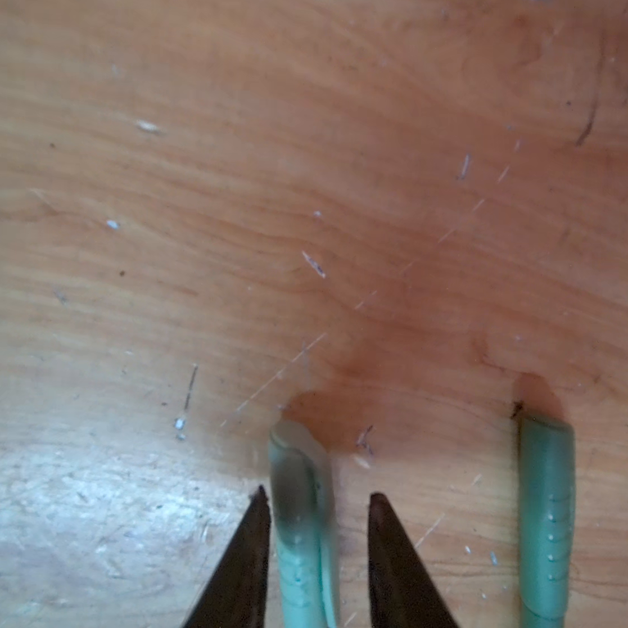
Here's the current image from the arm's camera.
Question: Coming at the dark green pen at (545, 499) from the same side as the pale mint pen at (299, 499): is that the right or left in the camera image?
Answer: left

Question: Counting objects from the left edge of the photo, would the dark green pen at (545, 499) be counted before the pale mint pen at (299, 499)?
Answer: no

